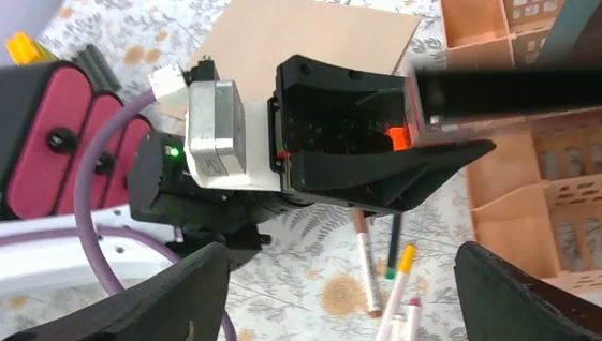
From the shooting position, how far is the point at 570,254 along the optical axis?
0.427m

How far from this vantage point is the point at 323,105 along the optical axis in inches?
11.25

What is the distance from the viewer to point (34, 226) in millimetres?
378

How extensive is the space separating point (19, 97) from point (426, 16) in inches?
19.20

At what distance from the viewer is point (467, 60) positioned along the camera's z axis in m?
0.480

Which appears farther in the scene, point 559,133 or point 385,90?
point 559,133

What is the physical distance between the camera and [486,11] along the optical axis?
0.520 meters

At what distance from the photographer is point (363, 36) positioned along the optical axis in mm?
627

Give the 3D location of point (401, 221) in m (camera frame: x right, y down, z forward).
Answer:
(0.113, 0.057, 0.506)

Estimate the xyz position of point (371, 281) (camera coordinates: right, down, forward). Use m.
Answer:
(0.076, 0.118, 0.484)

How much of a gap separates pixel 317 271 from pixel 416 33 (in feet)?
1.091

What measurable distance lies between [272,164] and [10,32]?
2.824 ft

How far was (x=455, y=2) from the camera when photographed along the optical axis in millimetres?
513

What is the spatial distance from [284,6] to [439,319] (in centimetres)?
49.5

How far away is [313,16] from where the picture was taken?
26.59 inches

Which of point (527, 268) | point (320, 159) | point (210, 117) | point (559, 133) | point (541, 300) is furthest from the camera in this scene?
point (559, 133)

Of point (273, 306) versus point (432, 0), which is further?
point (432, 0)

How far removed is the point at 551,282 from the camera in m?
0.357

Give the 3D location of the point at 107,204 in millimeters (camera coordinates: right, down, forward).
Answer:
(-240, 43, 602)

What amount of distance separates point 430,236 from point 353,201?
0.768 ft

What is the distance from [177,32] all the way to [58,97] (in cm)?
28.2

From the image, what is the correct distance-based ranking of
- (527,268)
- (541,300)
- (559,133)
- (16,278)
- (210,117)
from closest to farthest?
(541,300) → (210,117) → (16,278) → (527,268) → (559,133)

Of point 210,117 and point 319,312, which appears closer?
point 210,117
